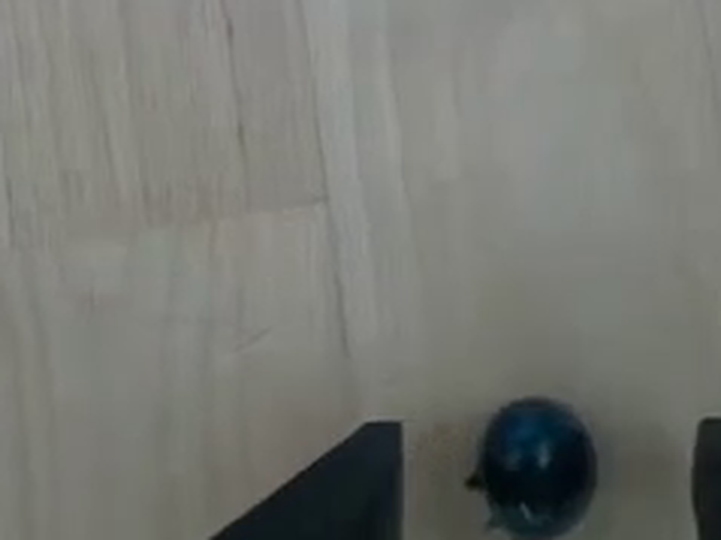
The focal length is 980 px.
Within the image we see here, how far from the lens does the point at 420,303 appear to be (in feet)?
0.39

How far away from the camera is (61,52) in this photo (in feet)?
0.42

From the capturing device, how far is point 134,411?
12.3 cm

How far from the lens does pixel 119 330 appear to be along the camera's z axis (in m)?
0.12

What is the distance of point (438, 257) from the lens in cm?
12.0

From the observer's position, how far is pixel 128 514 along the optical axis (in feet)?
0.40

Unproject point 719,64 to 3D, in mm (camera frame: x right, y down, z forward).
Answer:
(44, -25, 117)

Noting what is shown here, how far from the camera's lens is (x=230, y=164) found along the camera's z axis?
12.4 centimetres

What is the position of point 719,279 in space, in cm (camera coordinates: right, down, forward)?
(4.3, 0.1, 11.5)

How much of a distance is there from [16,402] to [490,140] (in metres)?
0.07

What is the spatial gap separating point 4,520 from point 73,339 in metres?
0.02

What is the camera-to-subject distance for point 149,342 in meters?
0.12

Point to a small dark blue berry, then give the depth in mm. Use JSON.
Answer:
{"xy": [532, 472], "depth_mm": 109}

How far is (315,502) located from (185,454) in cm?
4.3

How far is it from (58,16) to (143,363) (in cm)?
4.5
